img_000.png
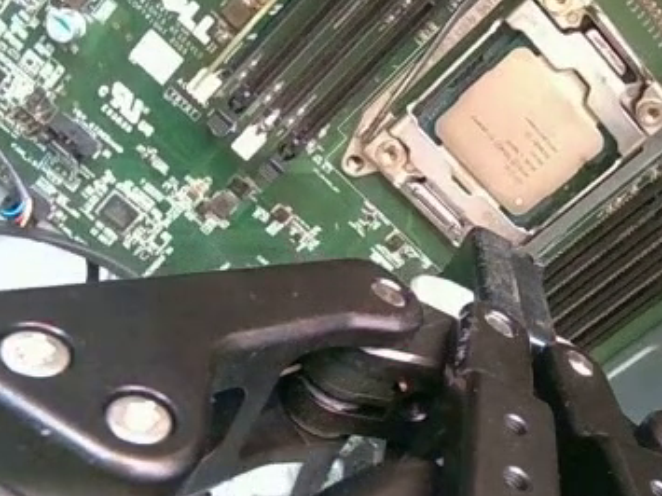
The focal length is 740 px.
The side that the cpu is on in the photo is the right.
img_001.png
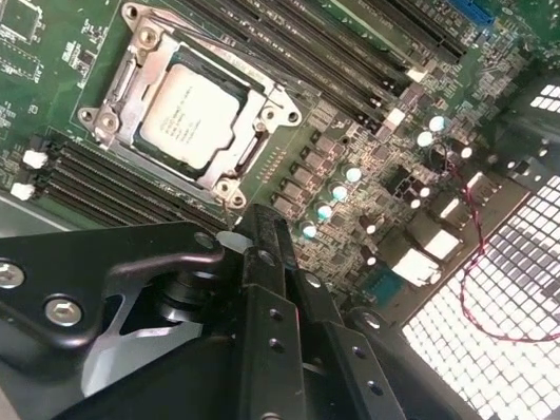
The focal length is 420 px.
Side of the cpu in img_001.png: left.
